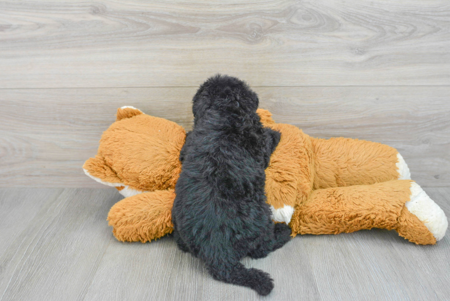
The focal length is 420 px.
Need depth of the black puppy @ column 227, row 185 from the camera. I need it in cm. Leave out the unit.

62.0

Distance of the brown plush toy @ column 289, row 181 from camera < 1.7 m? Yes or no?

Yes

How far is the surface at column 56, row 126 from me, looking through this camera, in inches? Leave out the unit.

33.1

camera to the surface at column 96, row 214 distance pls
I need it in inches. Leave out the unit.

31.2

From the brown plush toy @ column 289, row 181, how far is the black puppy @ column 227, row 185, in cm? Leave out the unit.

11.9

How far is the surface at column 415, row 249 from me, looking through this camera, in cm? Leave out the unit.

67.4

